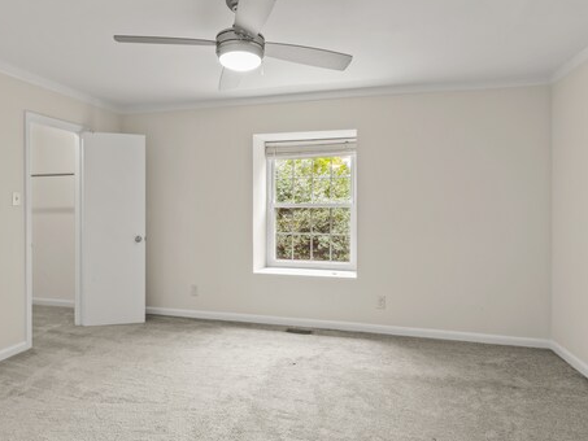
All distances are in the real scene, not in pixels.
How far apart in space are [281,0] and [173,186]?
2.78 m

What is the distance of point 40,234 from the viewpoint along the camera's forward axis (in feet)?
17.0

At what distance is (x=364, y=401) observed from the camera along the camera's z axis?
107 inches

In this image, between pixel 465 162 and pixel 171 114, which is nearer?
pixel 465 162

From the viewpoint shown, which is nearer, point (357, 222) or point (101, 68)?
point (101, 68)

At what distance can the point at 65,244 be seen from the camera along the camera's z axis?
5110 mm

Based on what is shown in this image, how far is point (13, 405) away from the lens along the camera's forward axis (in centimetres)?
255

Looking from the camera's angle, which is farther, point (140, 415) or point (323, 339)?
point (323, 339)

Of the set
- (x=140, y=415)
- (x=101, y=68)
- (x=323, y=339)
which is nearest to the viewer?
(x=140, y=415)

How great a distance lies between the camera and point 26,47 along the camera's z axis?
288cm

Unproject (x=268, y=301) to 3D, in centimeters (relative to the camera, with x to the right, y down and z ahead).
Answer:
(-28, 84, 441)

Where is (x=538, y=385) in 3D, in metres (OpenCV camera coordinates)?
(1.66, 1.13, 3.00)

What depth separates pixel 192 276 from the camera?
459 cm

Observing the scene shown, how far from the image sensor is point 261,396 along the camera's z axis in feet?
9.10

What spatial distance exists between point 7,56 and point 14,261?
162cm

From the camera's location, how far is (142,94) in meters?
4.16

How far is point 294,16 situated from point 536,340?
3.36 meters

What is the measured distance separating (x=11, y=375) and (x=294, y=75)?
316cm

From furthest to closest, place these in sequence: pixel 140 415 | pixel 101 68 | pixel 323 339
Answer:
pixel 323 339 → pixel 101 68 → pixel 140 415

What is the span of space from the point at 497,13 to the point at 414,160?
165cm

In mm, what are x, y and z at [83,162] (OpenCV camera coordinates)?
(-2123, -583, 4169)

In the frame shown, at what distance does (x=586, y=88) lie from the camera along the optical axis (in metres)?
3.10

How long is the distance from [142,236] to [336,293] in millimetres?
2120
